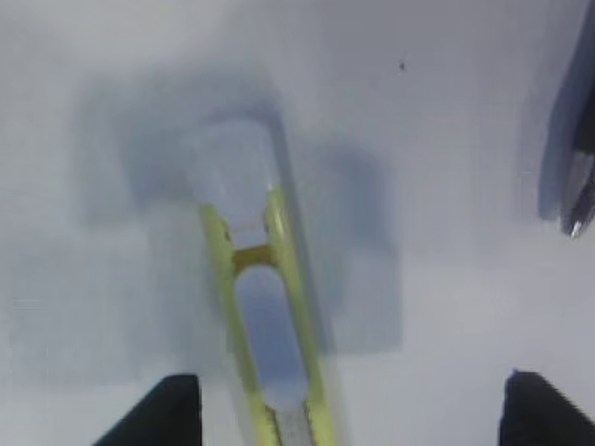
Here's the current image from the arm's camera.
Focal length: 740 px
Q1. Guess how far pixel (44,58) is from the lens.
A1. Estimated at 5.2 inches.

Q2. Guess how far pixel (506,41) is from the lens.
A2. Estimated at 5.4 inches.

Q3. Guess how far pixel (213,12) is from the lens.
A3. Estimated at 5.2 inches.

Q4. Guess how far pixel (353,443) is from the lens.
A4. Estimated at 6.0 inches.

